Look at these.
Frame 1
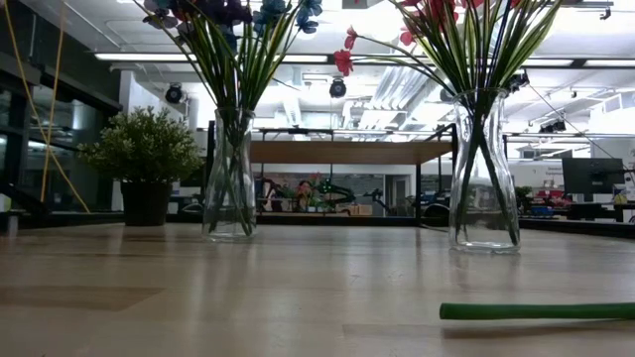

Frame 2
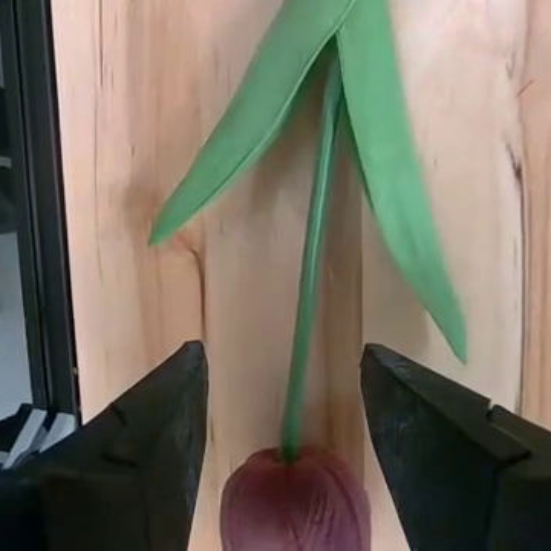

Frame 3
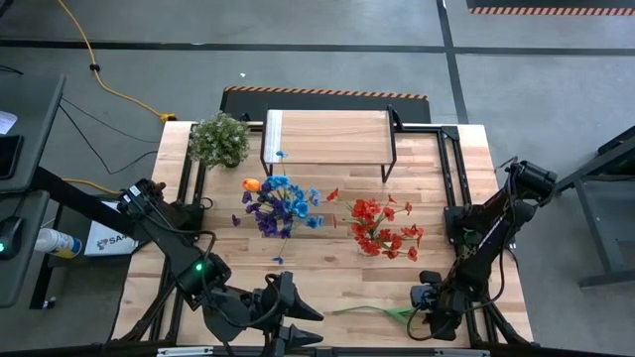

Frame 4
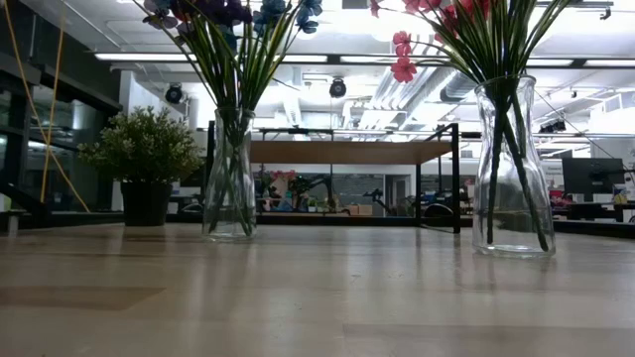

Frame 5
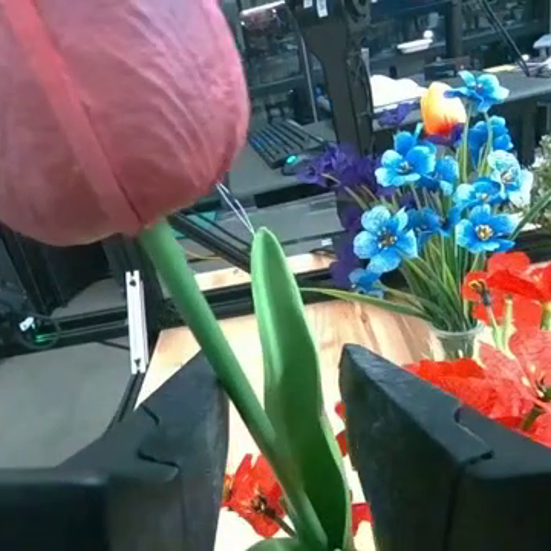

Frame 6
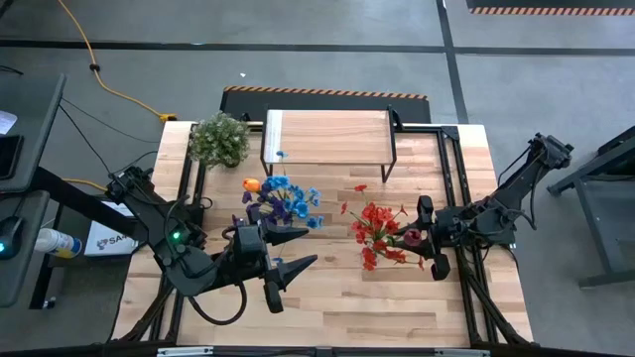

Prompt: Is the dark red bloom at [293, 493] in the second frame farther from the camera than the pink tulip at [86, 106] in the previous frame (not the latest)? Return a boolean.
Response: true

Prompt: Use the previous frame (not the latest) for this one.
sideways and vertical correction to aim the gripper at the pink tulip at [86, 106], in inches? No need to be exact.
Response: left by 1 in, up by 2 in

